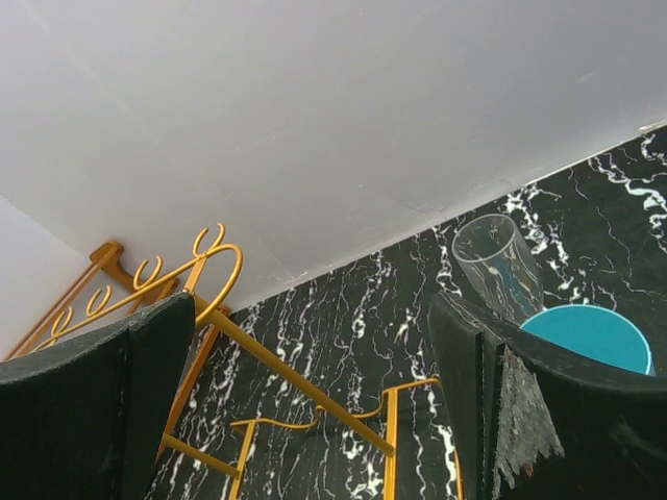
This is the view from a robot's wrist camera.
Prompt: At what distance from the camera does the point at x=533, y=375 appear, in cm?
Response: 7.8 cm

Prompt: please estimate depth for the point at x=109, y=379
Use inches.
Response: 3.5 in

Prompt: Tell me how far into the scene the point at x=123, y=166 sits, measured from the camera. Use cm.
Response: 78.4 cm

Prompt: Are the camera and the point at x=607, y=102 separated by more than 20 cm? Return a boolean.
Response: True

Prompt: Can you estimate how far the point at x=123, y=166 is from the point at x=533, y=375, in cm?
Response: 85.6 cm

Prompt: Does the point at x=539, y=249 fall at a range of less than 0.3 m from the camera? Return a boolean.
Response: False

